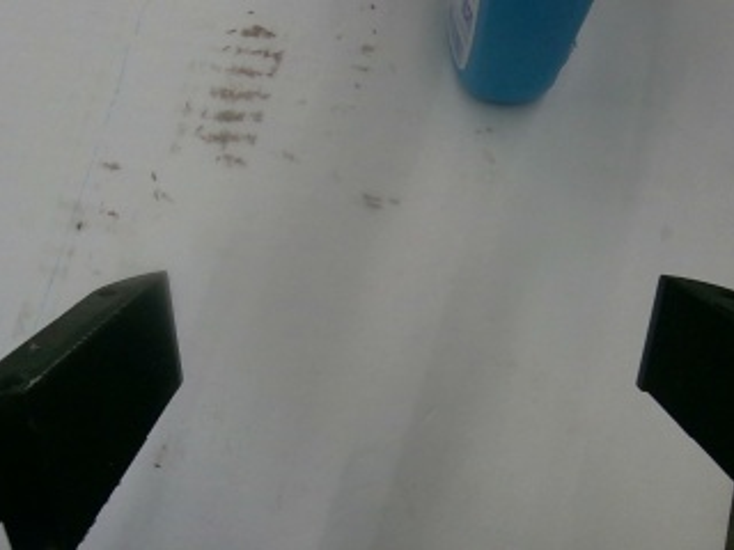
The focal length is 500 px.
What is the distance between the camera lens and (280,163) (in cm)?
22.5

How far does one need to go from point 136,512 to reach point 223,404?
56 mm

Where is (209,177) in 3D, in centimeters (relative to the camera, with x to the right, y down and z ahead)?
(-7.2, -4.5, 22.6)

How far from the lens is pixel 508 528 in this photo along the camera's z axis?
191mm

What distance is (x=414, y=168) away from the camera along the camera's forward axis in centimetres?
22.0

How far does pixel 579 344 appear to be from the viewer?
20.2 cm

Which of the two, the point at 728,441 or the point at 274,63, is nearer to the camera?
the point at 728,441

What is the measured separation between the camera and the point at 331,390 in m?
0.20

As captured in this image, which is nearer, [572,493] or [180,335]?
[572,493]

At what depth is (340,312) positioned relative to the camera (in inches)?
8.28

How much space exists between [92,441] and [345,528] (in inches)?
5.95

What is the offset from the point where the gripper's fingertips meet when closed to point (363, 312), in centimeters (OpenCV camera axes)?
(-1.0, 0.9, 9.7)

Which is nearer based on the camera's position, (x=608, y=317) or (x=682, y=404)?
(x=682, y=404)

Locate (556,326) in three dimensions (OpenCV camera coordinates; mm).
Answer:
(77, 21, 204)

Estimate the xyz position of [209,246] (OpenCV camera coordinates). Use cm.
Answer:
(-7.0, -1.3, 22.0)

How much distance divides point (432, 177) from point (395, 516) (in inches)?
5.54

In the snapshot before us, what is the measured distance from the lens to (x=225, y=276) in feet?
0.71

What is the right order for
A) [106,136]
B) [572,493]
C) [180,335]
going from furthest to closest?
[106,136]
[180,335]
[572,493]

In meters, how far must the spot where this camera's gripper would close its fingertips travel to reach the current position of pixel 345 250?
0.10

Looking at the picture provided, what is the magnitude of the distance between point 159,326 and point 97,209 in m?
0.17

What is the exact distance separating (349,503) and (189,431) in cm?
7.2

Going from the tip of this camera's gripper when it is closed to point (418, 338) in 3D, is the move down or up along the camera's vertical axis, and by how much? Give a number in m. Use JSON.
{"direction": "down", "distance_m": 0.020}

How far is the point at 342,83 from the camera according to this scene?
0.755 ft

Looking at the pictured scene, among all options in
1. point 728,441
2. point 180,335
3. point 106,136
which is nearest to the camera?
point 728,441

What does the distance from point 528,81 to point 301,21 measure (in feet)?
0.37

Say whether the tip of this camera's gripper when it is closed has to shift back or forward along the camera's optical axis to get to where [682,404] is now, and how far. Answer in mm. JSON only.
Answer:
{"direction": "back", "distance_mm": 28}

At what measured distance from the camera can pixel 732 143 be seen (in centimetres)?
21.3
